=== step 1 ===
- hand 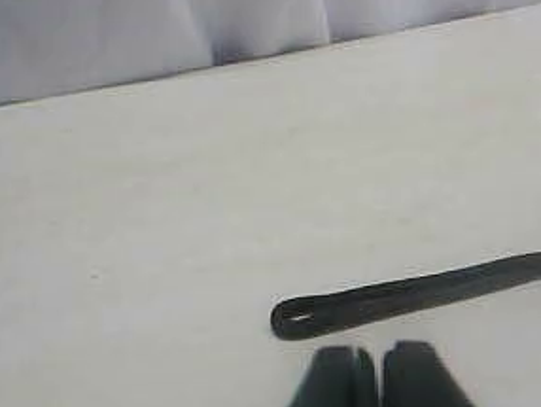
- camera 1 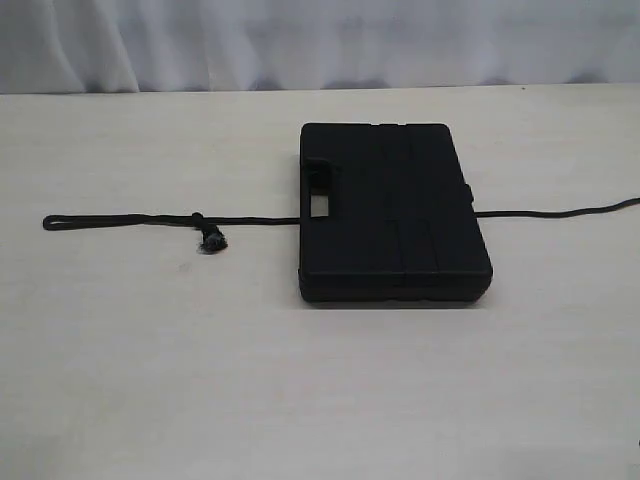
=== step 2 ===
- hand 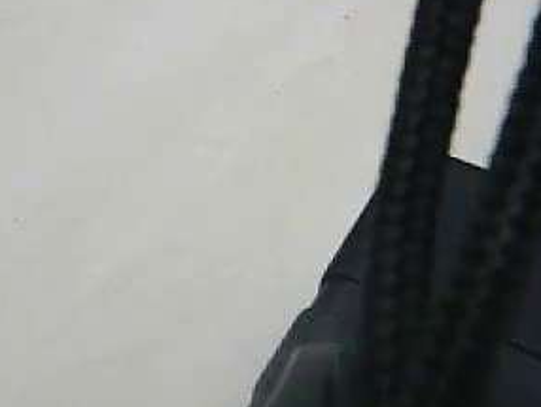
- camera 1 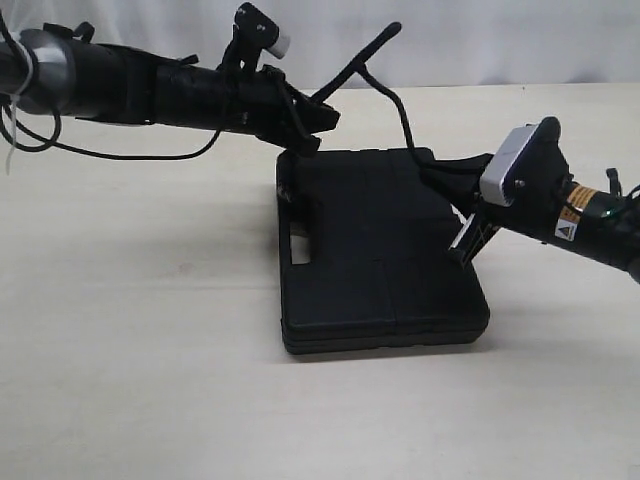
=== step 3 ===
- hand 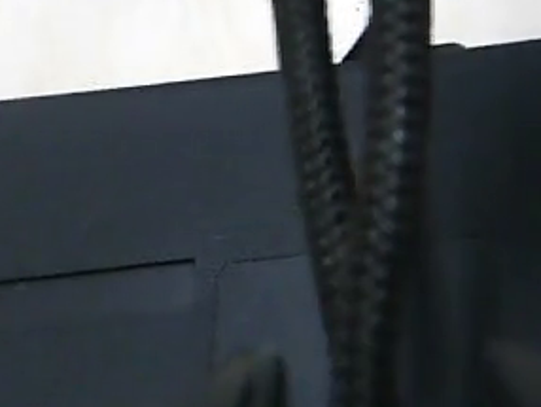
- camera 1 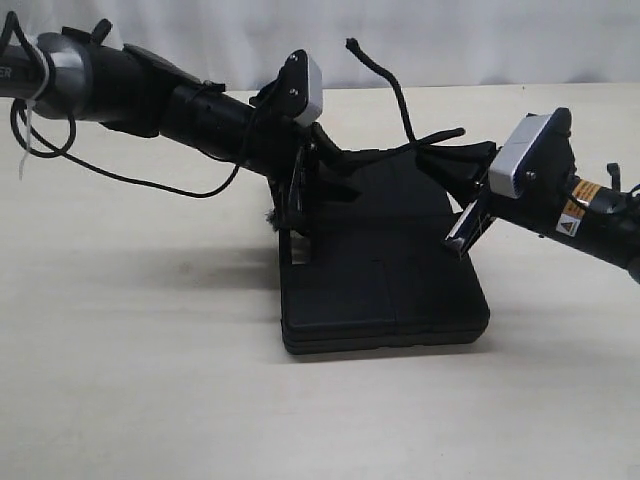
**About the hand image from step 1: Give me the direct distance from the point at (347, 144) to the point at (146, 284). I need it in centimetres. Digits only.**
15.0

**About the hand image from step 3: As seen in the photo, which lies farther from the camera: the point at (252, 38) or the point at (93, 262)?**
point at (252, 38)

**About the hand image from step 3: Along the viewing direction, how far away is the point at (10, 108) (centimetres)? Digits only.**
25.9

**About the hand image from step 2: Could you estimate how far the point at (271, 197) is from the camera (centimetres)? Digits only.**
36.7

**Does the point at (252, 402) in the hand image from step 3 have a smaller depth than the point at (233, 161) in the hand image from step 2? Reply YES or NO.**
YES

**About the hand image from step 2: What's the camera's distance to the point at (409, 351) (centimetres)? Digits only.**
9.3

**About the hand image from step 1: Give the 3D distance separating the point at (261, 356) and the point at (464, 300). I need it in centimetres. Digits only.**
9.3

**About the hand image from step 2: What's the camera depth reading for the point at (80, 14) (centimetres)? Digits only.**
45.4

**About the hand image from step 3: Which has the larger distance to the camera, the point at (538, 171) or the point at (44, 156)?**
point at (44, 156)

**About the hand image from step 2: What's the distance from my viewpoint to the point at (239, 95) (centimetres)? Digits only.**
41.2

